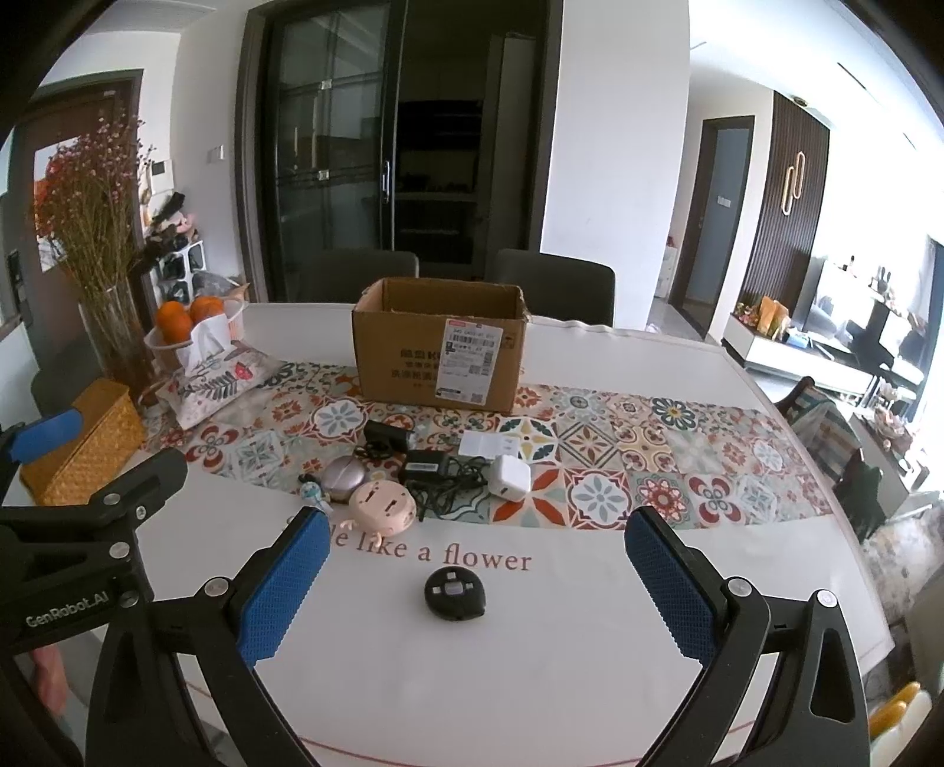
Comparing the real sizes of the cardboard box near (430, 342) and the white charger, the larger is the cardboard box.
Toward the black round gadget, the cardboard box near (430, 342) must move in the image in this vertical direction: down.
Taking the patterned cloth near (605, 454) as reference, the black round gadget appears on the left side in the photo.
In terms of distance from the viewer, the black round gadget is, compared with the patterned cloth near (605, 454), closer.
